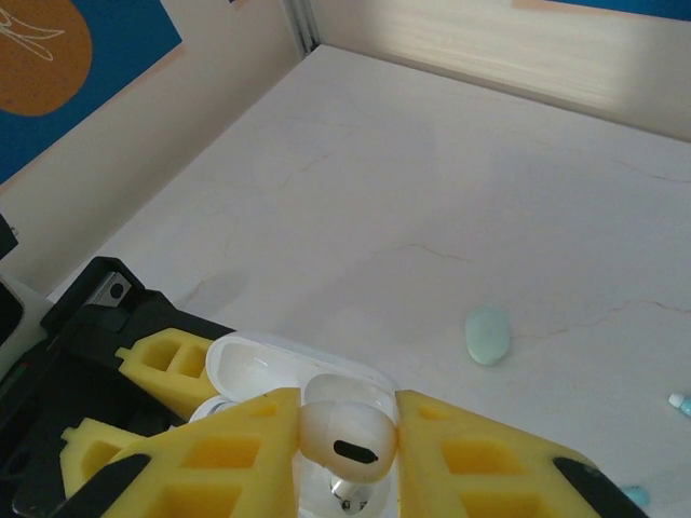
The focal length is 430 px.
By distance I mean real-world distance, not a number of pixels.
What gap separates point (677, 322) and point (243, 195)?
1.792 ft

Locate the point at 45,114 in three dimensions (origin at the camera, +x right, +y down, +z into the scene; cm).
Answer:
(-39.5, -19.1, 55.7)

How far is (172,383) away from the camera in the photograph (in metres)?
0.132

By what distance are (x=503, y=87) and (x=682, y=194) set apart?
29.1 centimetres

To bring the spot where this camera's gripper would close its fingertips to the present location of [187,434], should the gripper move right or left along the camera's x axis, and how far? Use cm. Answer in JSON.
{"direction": "left", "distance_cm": 2.7}

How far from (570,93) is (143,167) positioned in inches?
26.18

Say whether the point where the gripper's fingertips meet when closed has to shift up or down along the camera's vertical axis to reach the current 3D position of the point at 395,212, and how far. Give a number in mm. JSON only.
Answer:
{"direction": "up", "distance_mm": 95}

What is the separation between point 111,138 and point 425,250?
0.499m

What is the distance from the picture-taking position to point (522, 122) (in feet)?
1.942

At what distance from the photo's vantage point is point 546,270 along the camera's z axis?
46.8 centimetres

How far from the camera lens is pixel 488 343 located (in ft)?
1.359

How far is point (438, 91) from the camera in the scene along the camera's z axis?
0.663 metres

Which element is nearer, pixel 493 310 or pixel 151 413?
pixel 151 413

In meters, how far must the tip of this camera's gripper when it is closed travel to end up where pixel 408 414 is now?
0.020

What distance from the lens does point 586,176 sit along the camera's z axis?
0.523m

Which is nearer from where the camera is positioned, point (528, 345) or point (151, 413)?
point (151, 413)

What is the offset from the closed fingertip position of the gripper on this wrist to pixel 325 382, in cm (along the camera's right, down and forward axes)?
(-0.6, 0.0, 2.1)

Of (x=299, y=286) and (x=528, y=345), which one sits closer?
(x=528, y=345)

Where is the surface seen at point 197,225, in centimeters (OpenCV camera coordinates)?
(-21.4, -5.0, 61.9)

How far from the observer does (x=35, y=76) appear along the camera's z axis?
0.531m

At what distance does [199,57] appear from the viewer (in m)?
0.689

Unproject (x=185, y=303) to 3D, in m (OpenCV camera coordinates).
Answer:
(-0.205, 0.058, 0.548)

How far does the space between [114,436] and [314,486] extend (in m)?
0.061

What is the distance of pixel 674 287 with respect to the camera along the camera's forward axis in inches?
16.88

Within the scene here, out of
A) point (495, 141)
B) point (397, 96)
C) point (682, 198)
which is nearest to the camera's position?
point (682, 198)

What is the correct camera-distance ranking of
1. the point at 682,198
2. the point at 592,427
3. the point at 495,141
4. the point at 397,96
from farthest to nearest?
the point at 397,96, the point at 495,141, the point at 682,198, the point at 592,427

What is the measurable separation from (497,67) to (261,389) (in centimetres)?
65.6
